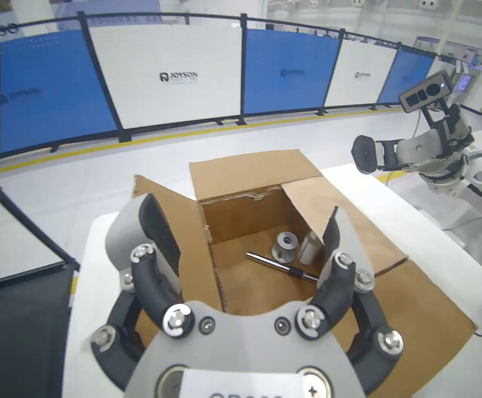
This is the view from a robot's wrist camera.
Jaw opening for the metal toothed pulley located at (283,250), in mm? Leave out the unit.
49
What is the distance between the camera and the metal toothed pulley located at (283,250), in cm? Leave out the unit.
40.1
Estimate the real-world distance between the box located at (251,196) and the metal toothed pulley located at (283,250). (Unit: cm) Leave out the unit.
14.1
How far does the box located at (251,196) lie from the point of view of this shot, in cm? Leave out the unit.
38.5
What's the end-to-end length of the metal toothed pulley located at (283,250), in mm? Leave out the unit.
76
